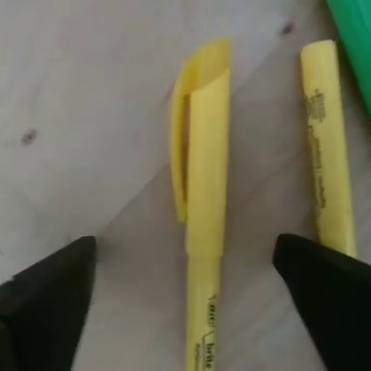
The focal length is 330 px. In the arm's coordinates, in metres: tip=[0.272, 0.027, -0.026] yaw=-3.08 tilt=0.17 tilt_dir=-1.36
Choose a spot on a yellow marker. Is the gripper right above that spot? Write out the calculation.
Yellow marker: at (203, 223)
Going straight down, the gripper lands at: (187, 247)
Gap right in the picture ~ 0.003 m
Gap up in the picture ~ 0.013 m
Picture right, in the arm's axes = (cos(yaw), sin(yaw)) = (cos(-3.08), sin(-3.08)) = (-0.998, -0.062)
Picture up, in the arm's axes = (-sin(yaw), cos(yaw)) = (0.062, -0.998)
Move = gap right * picture right + gap up * picture up = 0.003 * (-0.998, -0.062) + 0.013 * (0.062, -0.998) = (-0.002, -0.013) m
Target = tip + move = (0.272, 0.027) + (-0.002, -0.013) = (0.270, 0.014) m
Distance to move = sqrt((-0.002)**2 + (-0.013)**2) = 0.013 m
Lined up (within 0.02 m)? 0.013 < 0.02, so yes
